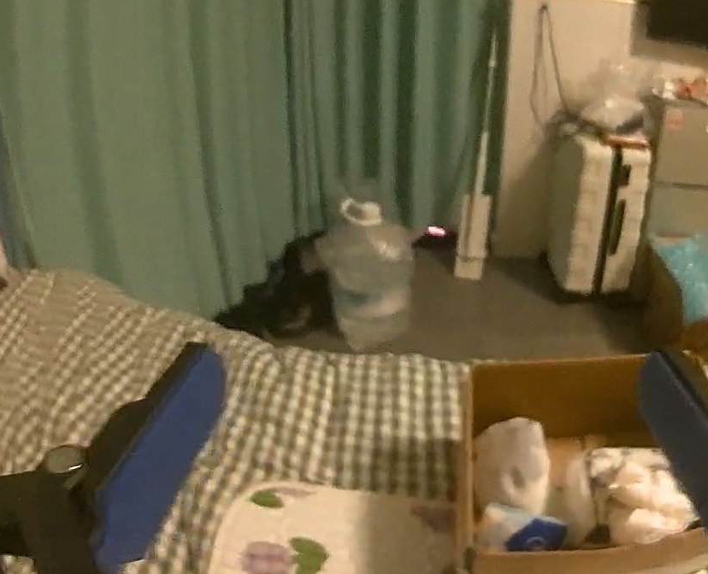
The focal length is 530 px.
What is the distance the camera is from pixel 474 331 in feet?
6.022

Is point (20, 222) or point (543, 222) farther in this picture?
point (543, 222)

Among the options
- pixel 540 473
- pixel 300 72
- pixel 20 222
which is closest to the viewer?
pixel 540 473

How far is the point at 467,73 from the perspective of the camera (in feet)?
6.560

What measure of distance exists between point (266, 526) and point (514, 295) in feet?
5.676

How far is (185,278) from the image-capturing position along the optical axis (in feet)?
5.012

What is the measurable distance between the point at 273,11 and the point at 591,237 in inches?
57.70

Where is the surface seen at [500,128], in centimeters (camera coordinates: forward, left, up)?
(202.1, -59.3, 64.0)

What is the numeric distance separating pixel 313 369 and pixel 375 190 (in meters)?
1.702

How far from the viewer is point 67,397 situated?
1.813 ft

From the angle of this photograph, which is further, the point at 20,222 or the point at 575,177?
the point at 575,177

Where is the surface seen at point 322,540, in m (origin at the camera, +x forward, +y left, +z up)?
(0.426, 0.033, -0.223)

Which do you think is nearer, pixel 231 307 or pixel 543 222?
pixel 231 307

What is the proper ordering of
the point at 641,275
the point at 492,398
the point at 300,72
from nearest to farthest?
the point at 492,398 → the point at 641,275 → the point at 300,72

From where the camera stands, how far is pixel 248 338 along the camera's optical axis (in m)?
0.678

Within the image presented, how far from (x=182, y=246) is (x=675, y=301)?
1.499m

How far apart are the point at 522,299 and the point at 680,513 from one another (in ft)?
5.699

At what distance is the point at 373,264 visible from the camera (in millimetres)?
1675

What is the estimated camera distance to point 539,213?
2.148m

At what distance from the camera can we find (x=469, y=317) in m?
1.914

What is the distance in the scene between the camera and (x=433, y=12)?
189.8 centimetres

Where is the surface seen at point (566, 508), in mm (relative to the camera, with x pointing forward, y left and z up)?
(385, -166, -189)

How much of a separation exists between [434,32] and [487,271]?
3.362ft
